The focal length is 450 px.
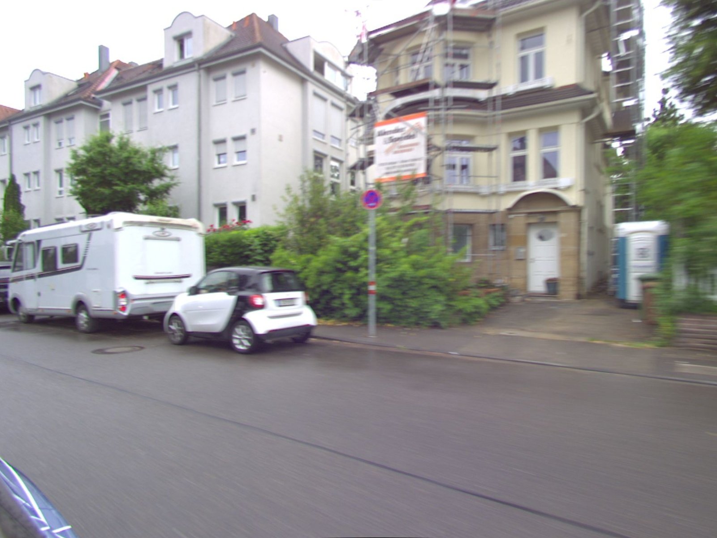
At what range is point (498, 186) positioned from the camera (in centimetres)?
1505

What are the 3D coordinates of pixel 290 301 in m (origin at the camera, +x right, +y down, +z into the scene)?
(-1.26, 0.59, 8.43)

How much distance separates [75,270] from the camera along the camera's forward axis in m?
10.7

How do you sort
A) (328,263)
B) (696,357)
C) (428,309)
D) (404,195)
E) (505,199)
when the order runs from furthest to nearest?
1. (505,199)
2. (404,195)
3. (328,263)
4. (428,309)
5. (696,357)

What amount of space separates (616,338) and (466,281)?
3432 millimetres

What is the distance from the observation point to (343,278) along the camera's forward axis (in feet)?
35.9

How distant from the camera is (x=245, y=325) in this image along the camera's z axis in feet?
25.9

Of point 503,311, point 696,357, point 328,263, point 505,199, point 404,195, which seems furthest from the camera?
point 505,199

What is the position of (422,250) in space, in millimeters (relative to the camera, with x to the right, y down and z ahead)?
(1532, -424, 10485)

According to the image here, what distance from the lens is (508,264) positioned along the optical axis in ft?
49.0

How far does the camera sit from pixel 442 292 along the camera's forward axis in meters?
10.5

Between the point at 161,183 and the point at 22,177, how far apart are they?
13132 millimetres

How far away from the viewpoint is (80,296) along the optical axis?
10.5 metres

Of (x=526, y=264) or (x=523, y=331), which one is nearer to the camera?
(x=523, y=331)

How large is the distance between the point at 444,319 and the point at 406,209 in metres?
3.89

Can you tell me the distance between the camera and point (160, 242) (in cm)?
1074

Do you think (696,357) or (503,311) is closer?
(696,357)

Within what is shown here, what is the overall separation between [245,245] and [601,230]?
14114mm

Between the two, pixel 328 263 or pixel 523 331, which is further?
pixel 328 263

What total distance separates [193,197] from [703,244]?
767 inches

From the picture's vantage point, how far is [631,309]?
11520 mm

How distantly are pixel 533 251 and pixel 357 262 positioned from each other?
7.27 meters

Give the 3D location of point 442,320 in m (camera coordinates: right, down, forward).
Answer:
(1.87, 1.11, 9.88)
